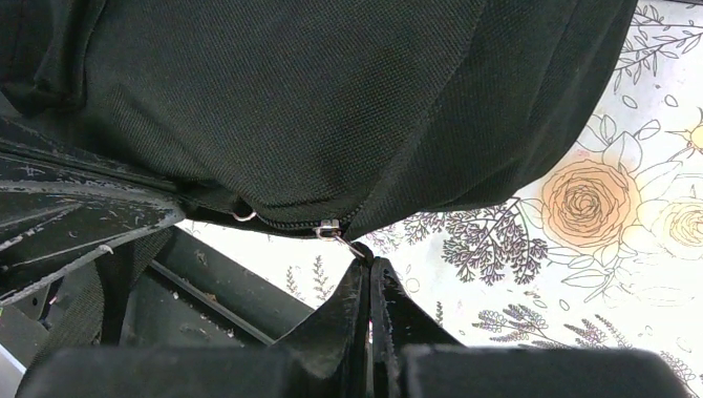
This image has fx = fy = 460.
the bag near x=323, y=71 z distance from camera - 14.5 cm
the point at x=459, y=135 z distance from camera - 13.3 cm
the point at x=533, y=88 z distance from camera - 13.6 cm
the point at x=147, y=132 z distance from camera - 18.0 cm
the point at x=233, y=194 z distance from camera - 17.1 cm
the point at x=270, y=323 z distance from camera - 27.1 cm
